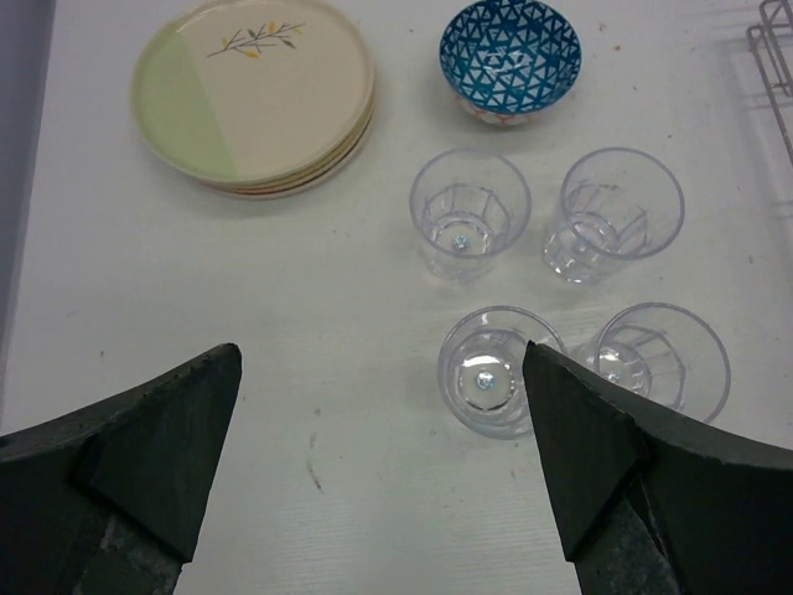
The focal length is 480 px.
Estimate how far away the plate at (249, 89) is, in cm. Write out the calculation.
Actual size ≈ 21.2 cm
Edges: (130, 92), (372, 92)
Size in the image = 372 - 130 = 242 px
Depth = focal length · actual size / size in the image = 480 · 21.2 / 242 = 42.0 cm
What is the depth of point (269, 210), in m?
0.435
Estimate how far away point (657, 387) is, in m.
0.379
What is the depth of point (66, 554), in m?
0.074
